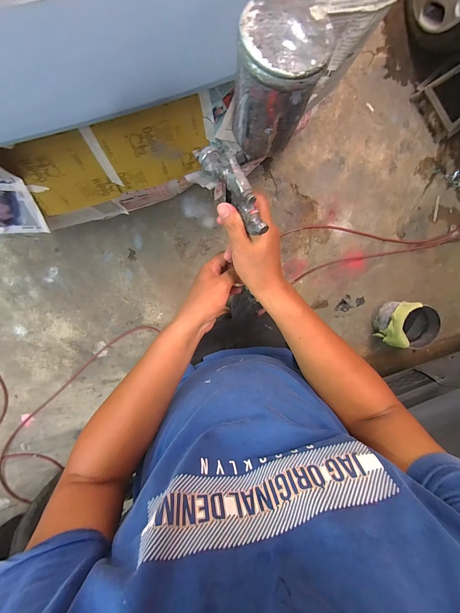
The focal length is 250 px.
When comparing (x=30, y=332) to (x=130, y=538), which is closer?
(x=130, y=538)

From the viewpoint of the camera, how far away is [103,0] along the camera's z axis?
0.267 m

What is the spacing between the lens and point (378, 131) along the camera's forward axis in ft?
4.573

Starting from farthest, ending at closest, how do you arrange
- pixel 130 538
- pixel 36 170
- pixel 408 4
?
pixel 408 4 → pixel 36 170 → pixel 130 538

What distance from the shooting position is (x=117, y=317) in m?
1.375

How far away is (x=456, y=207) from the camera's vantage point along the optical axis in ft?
4.989

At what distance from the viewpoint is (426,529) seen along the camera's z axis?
0.188 meters

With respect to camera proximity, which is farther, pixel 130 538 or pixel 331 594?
pixel 130 538

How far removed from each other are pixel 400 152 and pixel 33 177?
5.658 feet

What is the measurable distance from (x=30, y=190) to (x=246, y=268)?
0.476 m

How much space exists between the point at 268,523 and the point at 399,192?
69.77 inches

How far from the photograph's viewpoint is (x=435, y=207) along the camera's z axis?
4.943 feet

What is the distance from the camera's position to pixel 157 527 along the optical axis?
7.81 inches

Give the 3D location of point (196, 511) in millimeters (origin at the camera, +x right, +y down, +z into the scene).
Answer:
(-29, 179, 222)

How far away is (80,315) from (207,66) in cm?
132.4

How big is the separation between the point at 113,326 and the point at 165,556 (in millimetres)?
1328

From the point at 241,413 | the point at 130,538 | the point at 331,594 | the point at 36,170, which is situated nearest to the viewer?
the point at 331,594

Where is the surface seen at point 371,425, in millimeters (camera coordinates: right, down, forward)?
(184, 155, 331)

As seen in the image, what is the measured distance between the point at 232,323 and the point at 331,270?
101.8cm

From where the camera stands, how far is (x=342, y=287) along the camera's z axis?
1.486 meters

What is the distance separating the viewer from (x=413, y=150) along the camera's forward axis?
55.57 inches

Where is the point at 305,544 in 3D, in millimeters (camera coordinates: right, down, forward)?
(58, 183, 195)

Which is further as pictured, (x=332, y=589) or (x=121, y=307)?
(x=121, y=307)
